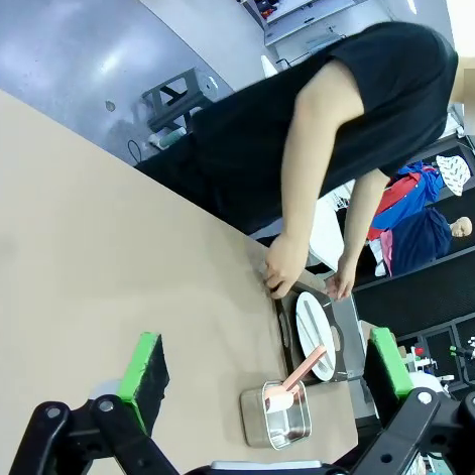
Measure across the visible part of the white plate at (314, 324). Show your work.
True size: about 25.3 cm
Edges: (304, 292), (326, 380)
Size in pixels = sqrt((326 - 304)^2 + (380 - 292)^2) = 91 px
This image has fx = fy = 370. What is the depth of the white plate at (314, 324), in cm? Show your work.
Distance from the camera = focal length * true size / size in pixels = 370 * 25.3 / 91 = 102.9 cm
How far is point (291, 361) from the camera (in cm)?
82.0
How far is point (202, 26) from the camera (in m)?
3.264
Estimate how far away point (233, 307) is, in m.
0.706
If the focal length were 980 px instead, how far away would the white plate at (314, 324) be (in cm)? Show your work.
Distance from the camera = focal length * true size / size in pixels = 980 * 25.3 / 91 = 272.5 cm
